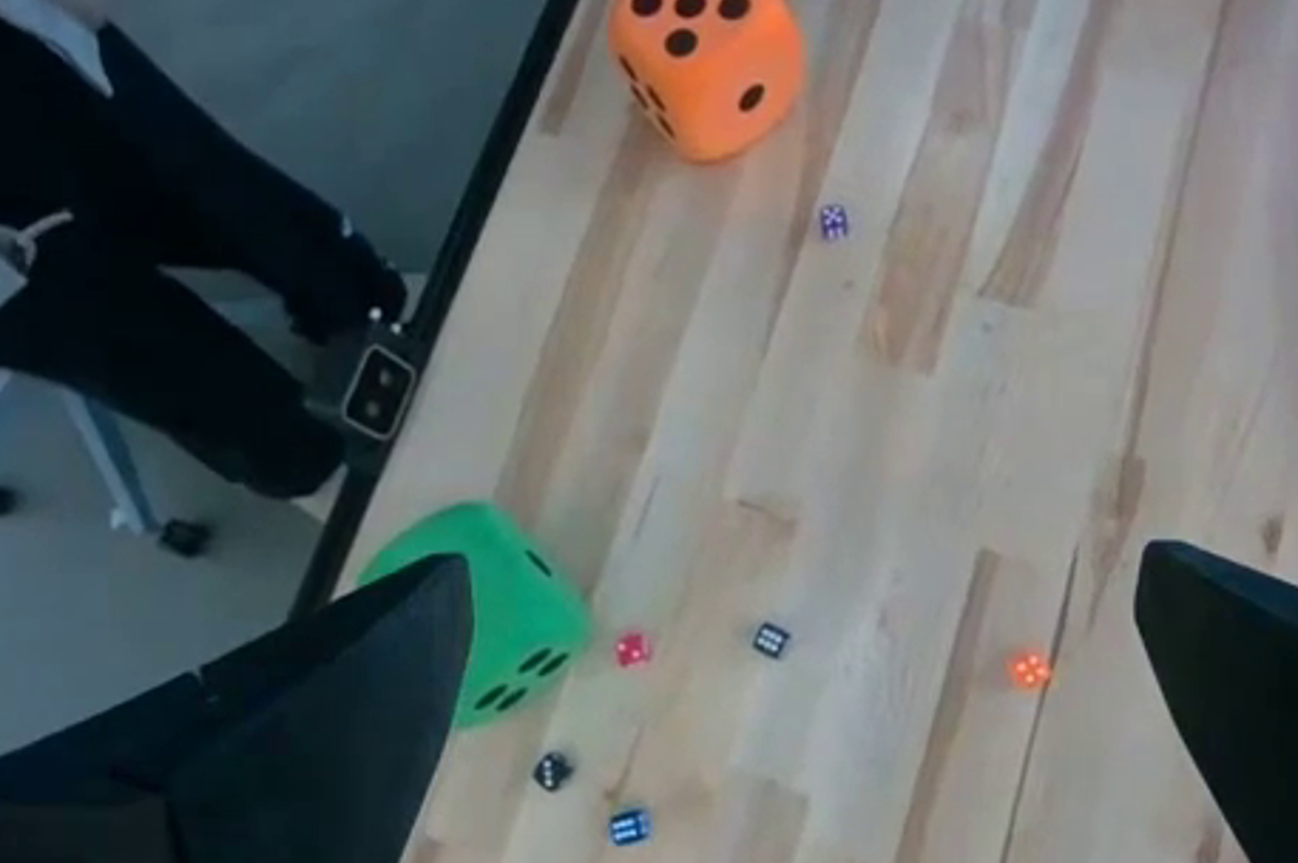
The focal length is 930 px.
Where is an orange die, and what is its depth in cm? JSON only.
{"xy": [702, 21], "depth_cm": 46.3}
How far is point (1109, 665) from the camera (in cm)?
42.7
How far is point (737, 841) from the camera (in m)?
0.43
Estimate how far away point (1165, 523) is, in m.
0.44
